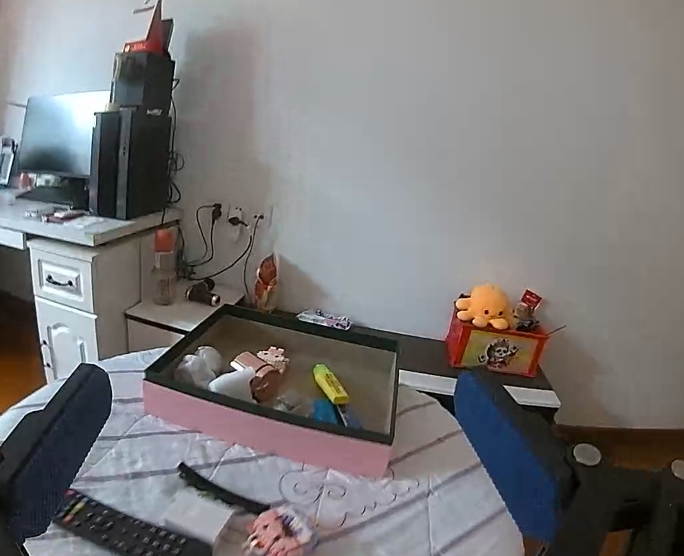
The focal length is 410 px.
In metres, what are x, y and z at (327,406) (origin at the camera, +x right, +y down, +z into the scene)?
(-0.015, 0.157, 0.490)

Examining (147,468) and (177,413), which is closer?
(147,468)

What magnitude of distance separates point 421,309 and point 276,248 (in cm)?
59.3

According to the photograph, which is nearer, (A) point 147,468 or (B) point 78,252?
(A) point 147,468

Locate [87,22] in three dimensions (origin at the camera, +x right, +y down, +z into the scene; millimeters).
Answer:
(-1149, -1197, 1368)

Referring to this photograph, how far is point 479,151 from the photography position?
1.36 metres

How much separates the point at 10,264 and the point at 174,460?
221.3 cm

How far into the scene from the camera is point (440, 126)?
4.452ft

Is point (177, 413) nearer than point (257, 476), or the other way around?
point (257, 476)

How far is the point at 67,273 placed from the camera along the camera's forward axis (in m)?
1.06

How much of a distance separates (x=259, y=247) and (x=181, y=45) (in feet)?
2.92

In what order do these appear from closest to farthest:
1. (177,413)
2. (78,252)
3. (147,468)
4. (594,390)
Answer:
(147,468) → (177,413) → (78,252) → (594,390)

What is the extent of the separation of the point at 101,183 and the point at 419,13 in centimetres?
128.2

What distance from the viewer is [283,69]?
136.0 cm

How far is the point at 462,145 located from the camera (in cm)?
136.6

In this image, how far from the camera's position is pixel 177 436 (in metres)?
0.40

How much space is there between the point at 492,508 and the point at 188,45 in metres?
1.71

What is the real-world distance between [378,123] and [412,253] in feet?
1.58

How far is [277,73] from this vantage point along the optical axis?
136.6 cm

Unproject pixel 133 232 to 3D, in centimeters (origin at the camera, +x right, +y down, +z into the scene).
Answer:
(-69.5, -14.8, 125.1)

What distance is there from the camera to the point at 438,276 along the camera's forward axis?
1.50 m

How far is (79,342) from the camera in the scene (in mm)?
1133

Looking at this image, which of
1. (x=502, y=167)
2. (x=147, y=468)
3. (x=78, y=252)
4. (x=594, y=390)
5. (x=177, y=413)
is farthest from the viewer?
(x=594, y=390)
